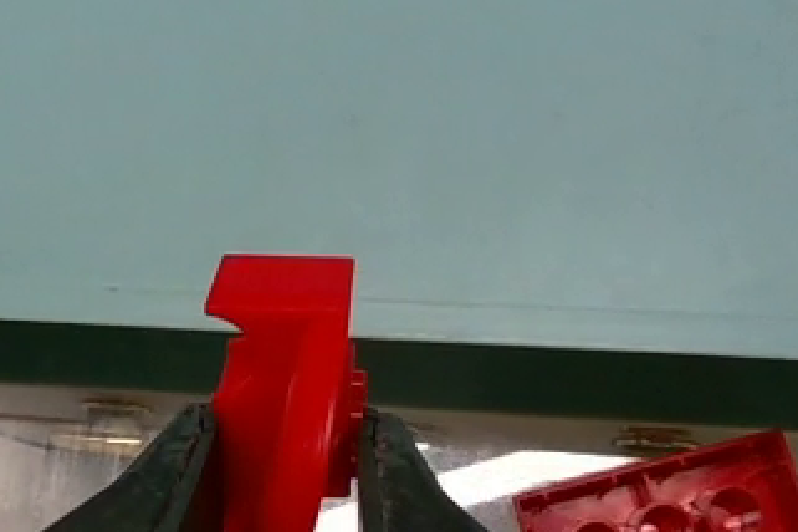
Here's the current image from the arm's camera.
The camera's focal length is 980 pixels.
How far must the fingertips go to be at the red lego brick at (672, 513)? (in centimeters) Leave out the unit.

11.5

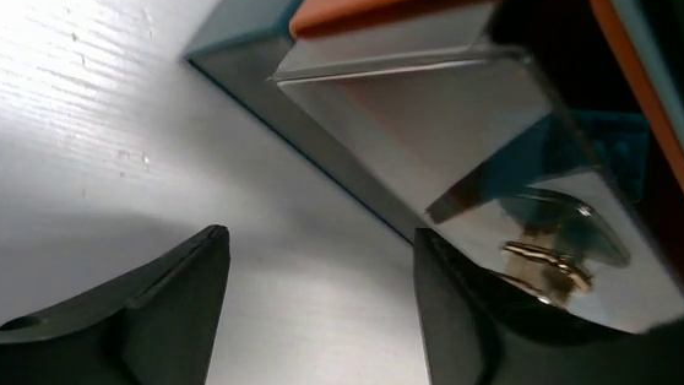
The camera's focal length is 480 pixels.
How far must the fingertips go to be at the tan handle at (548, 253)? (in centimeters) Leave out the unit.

6.5

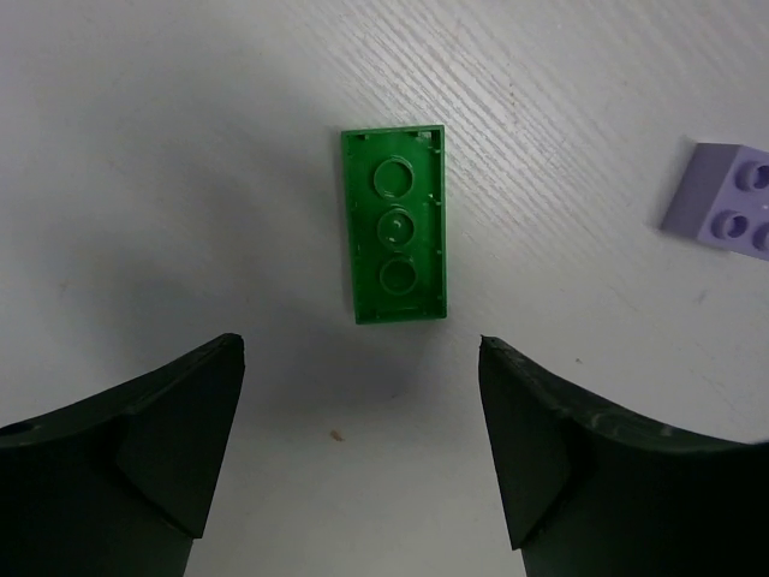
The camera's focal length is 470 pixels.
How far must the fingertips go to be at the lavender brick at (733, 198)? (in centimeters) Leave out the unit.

13.0

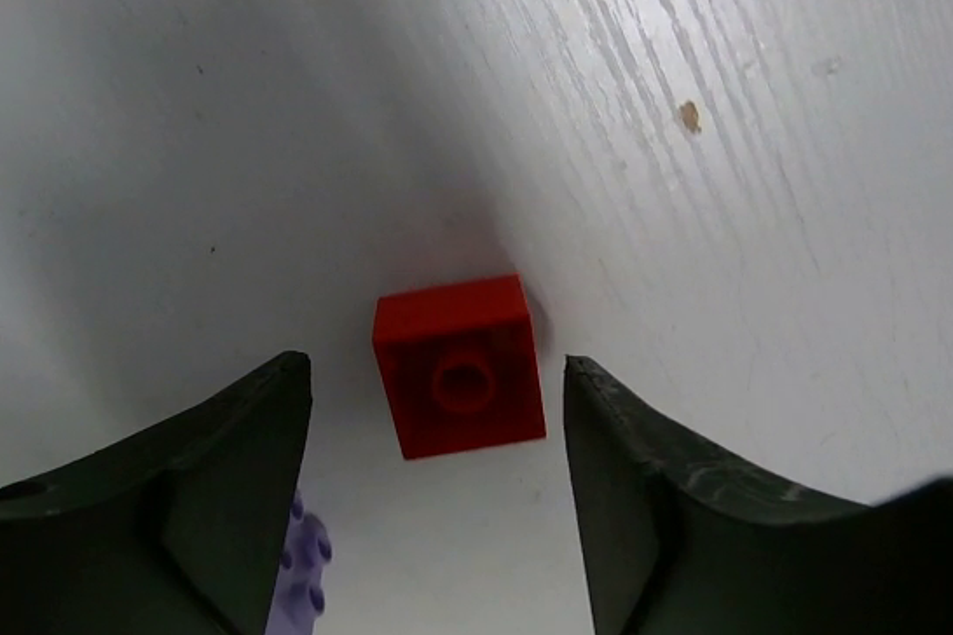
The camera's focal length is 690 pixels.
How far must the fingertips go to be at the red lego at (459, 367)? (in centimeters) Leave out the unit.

0.9

